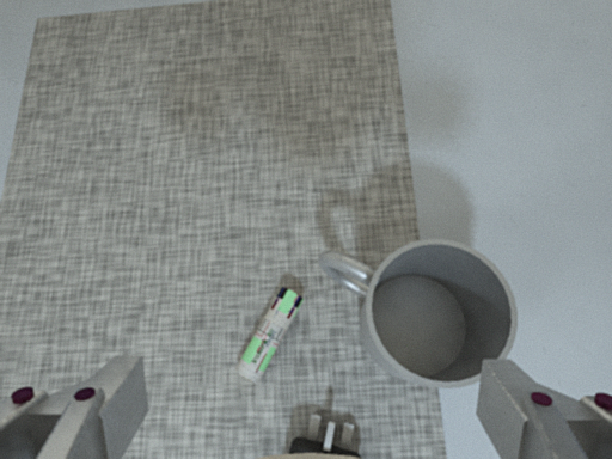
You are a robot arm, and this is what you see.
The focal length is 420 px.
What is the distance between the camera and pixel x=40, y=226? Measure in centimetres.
34.7

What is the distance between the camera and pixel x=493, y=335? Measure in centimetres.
23.2

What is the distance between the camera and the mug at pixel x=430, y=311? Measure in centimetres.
29.6

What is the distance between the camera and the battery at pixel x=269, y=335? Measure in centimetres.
28.7

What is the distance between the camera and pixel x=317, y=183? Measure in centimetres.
33.7

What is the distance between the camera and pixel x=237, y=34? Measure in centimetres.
38.9

